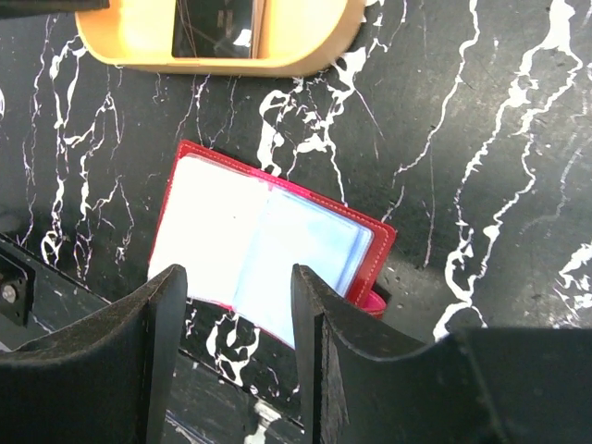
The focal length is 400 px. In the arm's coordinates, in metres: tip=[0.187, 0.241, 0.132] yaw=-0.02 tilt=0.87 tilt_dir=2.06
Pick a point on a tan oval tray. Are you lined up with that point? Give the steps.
Tan oval tray: pixel (309, 27)
Spot straight below the gripper: (330, 233)
Error right in the picture ≈ -0.017 m
Error up in the picture ≈ 0.122 m
Picture right, in the arm's axes = (cos(yaw), sin(yaw)) = (cos(-0.02), sin(-0.02)) = (1.000, -0.020)
Picture up, in the arm's axes = (-sin(yaw), cos(yaw)) = (0.020, 1.000)
Move = error right · picture right + error up · picture up = -0.017 · (1.000, -0.020) + 0.122 · (0.020, 1.000) = (-0.015, 0.122) m
New position = tip + move = (0.187, 0.241) + (-0.015, 0.122) = (0.172, 0.363) m
Length of the move = √((-0.015)² + 0.122²) = 0.123 m
Lined up (within 0.02 m)? 0.123 ≥ 0.02, so no
